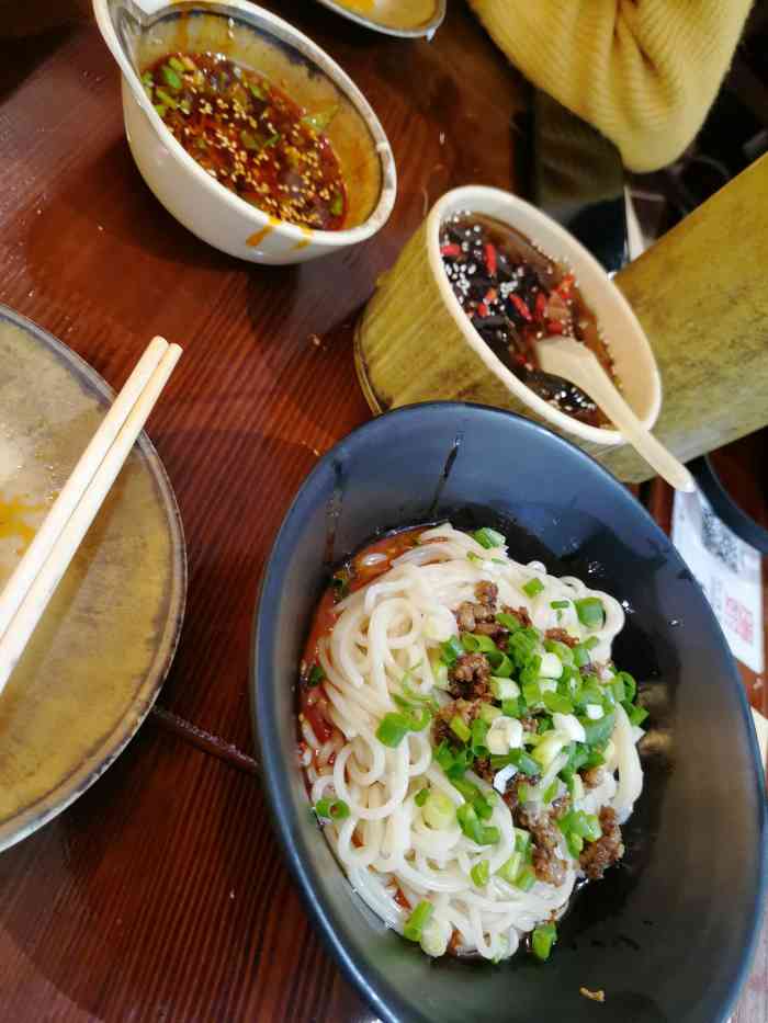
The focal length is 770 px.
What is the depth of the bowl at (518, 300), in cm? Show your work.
Edge pixels: (355, 354), (654, 354)
Actual size ≈ 13.5 cm
Size in pixels = 654 − 355 = 299 px
Distance from the camera = focal length × actual size ÷ size in pixels = 770 × 13.5 ÷ 299 = 34.8 cm
